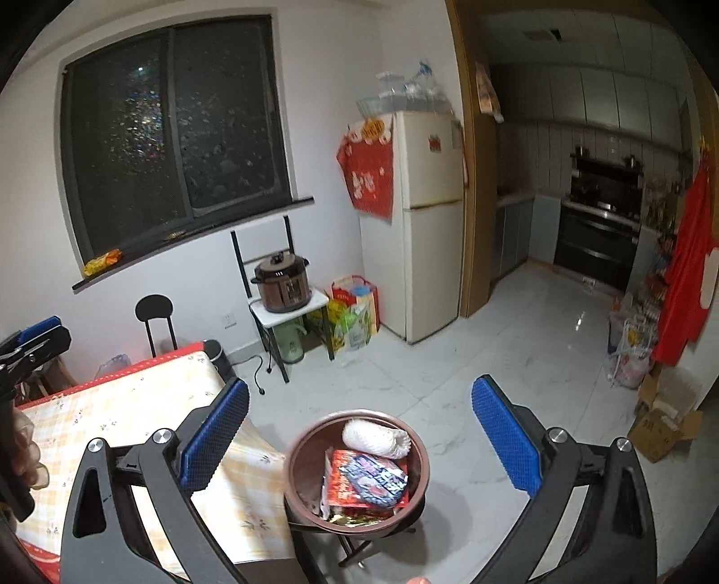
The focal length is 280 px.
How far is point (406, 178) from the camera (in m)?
1.225
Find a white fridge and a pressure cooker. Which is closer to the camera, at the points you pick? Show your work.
White fridge: pixel (410, 254), depth ≈ 141.9 cm
Pressure cooker: pixel (281, 276), depth ≈ 128.8 cm
Depths: 128.8 < 141.9
Answer: pressure cooker
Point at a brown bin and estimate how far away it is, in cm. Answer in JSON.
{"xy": [303, 463], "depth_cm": 46.2}
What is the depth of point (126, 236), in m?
1.122
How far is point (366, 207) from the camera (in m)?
1.558
